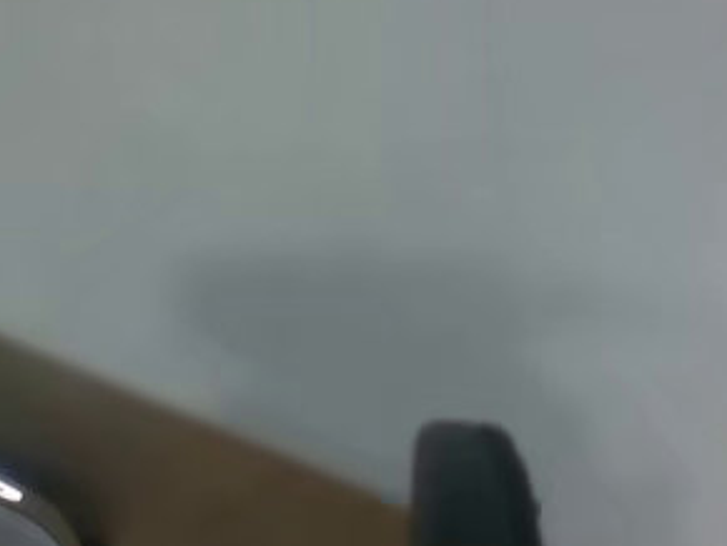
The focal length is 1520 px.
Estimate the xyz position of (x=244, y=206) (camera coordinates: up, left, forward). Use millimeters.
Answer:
(20, 35, 456)

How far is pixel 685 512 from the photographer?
1.555 ft

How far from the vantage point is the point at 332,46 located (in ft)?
1.51

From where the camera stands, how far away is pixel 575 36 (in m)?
0.47

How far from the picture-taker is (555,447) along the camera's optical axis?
469mm

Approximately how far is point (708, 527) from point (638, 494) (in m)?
0.02

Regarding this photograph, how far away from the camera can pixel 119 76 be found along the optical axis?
45.1 cm

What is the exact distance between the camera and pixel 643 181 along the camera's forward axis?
18.58 inches

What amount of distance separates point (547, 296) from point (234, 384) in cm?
9.8

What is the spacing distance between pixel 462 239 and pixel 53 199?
0.405 feet

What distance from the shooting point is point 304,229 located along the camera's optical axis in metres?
0.46

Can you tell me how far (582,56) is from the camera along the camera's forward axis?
0.47 meters

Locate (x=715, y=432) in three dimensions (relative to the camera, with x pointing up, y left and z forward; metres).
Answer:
(-0.047, -0.104, 0.475)

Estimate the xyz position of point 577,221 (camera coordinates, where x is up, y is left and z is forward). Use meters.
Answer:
(0.016, -0.064, 0.469)

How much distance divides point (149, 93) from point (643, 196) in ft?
0.50

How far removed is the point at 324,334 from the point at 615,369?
3.45 inches

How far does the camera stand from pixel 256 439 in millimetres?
458

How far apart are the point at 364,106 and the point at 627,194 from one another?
0.08 meters
